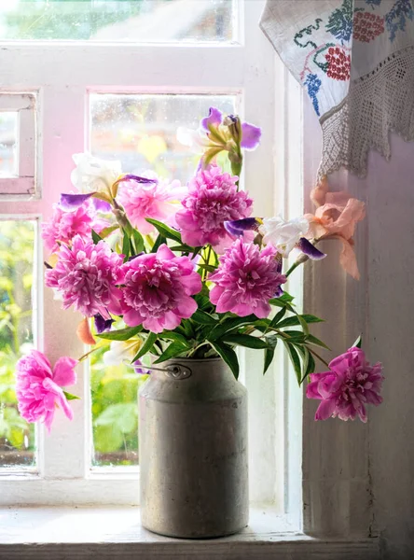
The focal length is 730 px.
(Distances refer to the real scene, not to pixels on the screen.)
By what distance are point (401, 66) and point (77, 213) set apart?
0.57 m

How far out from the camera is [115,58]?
4.62 feet

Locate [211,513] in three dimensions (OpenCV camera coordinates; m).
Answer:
(0.01, 0.38, 1.21)

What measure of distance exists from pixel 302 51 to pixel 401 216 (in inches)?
13.1

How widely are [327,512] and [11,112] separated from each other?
0.95 metres

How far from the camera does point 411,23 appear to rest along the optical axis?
1.18 metres

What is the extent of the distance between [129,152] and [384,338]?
0.60m

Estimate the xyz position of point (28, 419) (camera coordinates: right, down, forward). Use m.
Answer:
(-0.29, 0.23, 1.20)

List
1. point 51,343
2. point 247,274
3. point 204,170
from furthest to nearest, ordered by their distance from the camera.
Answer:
point 51,343 → point 204,170 → point 247,274

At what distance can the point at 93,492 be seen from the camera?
1425 millimetres

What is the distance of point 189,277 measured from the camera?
3.33 ft

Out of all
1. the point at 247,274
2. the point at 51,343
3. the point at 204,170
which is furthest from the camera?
the point at 51,343

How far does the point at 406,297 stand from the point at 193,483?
0.48 m

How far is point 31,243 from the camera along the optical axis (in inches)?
56.1

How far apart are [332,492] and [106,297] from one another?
1.84ft

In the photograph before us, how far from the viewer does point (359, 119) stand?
3.86 ft

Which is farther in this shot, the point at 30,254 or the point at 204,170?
the point at 30,254

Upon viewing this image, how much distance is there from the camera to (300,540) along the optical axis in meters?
1.26

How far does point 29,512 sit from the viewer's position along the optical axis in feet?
4.57

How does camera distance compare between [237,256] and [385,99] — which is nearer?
[237,256]

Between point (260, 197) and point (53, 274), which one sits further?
point (260, 197)

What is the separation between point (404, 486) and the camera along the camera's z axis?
1277 millimetres

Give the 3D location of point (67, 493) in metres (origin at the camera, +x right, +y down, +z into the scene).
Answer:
(-0.27, 0.41, 1.42)
